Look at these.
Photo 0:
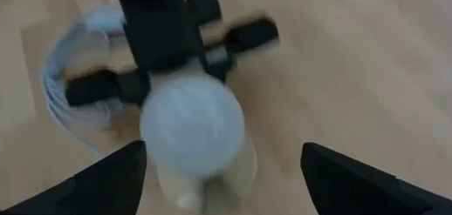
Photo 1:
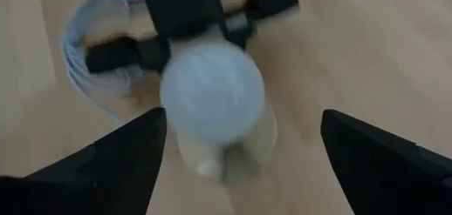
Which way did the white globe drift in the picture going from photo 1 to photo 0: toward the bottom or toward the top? toward the bottom
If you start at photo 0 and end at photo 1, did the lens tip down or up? down
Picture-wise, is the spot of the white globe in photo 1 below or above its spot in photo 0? above
